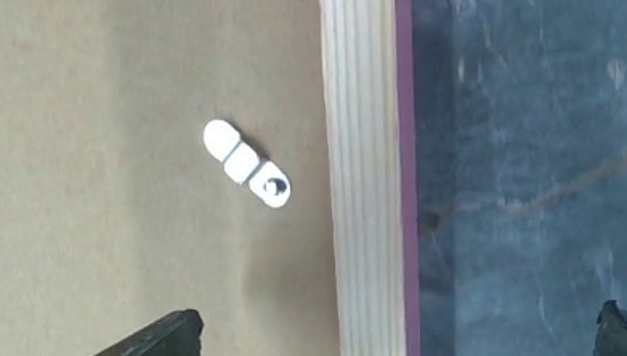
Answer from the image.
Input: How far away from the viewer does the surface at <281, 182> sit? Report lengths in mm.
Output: 165
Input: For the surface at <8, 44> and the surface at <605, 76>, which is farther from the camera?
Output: surface at <8, 44>
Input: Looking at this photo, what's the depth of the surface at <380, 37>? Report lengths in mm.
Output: 144
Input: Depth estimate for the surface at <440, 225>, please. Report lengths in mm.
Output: 163
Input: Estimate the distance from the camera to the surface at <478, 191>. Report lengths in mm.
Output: 158
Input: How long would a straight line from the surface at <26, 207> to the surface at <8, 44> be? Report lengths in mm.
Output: 41
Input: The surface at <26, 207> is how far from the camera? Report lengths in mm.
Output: 190
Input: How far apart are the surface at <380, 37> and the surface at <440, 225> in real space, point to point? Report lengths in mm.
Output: 47
